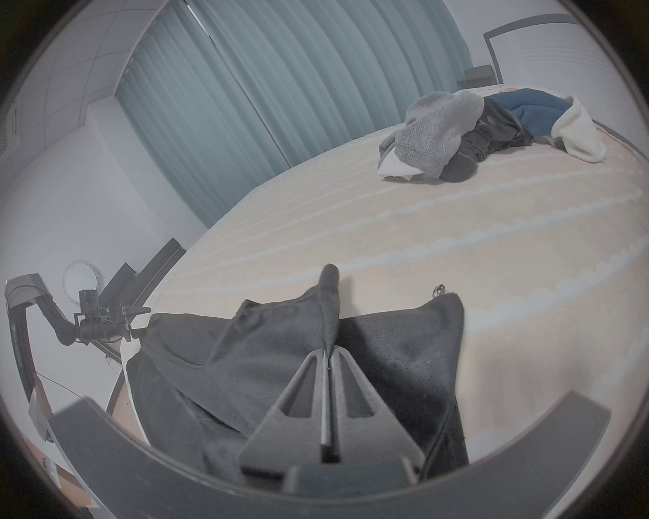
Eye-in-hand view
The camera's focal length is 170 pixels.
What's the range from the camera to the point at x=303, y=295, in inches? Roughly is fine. 7 inches.
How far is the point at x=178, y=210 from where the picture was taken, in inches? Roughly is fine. 74 inches.
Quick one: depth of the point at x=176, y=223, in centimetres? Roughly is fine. 185 centimetres.
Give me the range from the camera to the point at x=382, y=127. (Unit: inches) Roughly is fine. 42 inches.
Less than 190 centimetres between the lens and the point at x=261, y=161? Yes.
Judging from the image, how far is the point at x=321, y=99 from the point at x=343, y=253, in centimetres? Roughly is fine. 144 centimetres.
